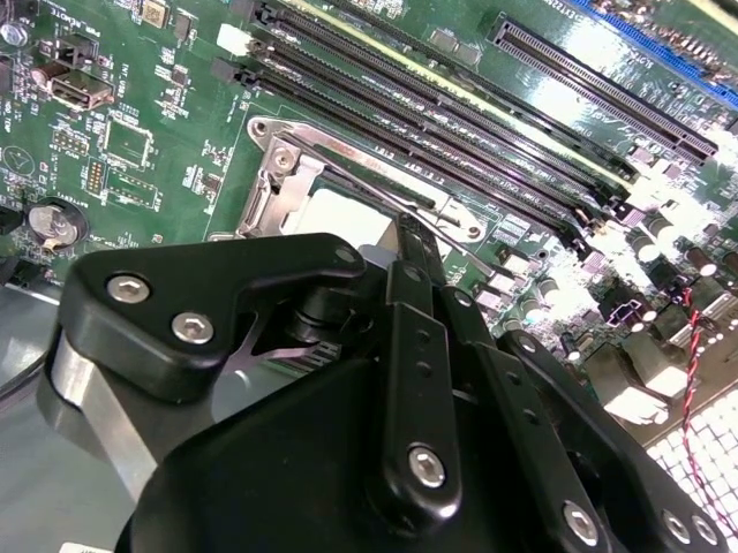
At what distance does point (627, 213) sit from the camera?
16.0 centimetres

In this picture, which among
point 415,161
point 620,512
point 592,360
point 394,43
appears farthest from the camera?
point 592,360

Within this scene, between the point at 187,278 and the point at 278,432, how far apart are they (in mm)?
34

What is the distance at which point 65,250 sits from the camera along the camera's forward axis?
205 millimetres

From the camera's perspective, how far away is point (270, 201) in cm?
17.9

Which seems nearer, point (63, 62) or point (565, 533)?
point (565, 533)

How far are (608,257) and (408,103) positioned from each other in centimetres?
10.7

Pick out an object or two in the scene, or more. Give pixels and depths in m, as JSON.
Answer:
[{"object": "cpu", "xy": [343, 212], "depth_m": 0.178}, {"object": "cover", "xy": [275, 190], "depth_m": 0.179}]

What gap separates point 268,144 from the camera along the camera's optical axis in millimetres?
171

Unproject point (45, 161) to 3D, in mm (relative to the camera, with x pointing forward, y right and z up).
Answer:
(181, -130, 45)

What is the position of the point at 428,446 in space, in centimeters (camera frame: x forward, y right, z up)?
(6.7, 0.9, -2.5)

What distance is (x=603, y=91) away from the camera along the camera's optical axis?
0.15 meters

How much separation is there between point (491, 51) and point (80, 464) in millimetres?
208

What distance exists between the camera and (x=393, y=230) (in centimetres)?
15.3

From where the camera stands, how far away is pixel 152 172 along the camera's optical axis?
18.1 centimetres

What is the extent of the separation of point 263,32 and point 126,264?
0.10m

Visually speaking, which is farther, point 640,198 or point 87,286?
point 640,198

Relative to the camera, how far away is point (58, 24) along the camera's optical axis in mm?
153
